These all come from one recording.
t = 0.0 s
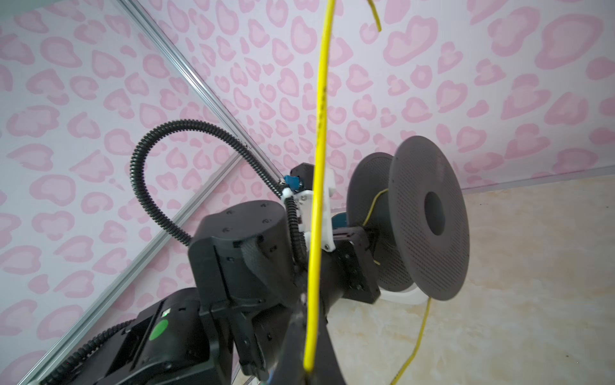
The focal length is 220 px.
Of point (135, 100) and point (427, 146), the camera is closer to point (427, 146).
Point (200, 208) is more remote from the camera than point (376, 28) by 10.7 inches.
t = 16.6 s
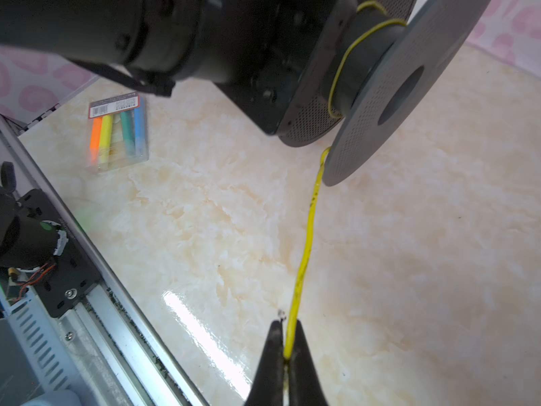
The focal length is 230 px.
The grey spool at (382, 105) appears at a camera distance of 6.8 inches.
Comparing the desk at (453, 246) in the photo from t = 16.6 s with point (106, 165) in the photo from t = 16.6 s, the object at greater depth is point (106, 165) in the photo from t = 16.6 s.
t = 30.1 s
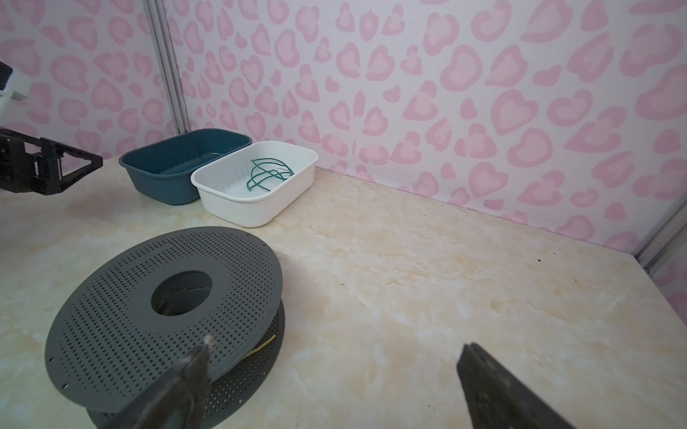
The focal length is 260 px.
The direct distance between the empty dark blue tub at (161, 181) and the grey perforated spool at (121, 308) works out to 10.7 inches.
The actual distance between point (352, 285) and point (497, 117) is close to 16.4 inches.
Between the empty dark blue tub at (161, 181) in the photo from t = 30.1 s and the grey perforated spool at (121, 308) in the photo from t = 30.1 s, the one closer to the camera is the grey perforated spool.
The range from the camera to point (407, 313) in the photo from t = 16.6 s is 11.1 inches.
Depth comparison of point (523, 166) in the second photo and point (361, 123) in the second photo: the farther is point (523, 166) in the second photo.
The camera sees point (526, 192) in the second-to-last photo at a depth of 12.4 inches.
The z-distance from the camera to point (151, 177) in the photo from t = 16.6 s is 15.4 inches.
